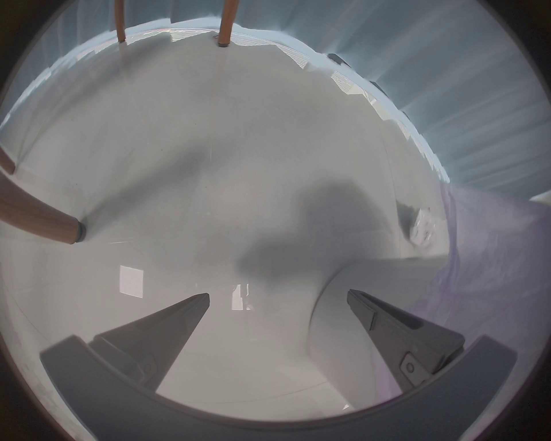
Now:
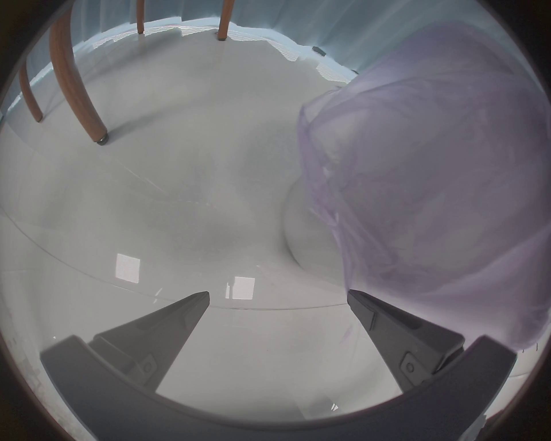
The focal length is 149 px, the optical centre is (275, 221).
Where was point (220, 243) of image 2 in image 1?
[266, 358]
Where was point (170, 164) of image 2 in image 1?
[184, 281]
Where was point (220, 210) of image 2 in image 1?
[263, 328]
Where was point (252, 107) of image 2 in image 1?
[280, 161]
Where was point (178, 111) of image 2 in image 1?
[174, 180]
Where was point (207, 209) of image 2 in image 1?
[247, 331]
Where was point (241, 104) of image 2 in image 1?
[265, 156]
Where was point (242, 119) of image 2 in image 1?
[271, 185]
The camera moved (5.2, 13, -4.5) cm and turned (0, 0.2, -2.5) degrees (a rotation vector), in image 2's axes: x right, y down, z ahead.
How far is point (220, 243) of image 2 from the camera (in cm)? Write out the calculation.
In image 1: (266, 358)
Lens distortion: too large to triangulate
Depth: about 17.9 cm
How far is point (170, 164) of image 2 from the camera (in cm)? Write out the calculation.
In image 1: (184, 281)
Lens distortion: too large to triangulate
Depth: about 16.8 cm
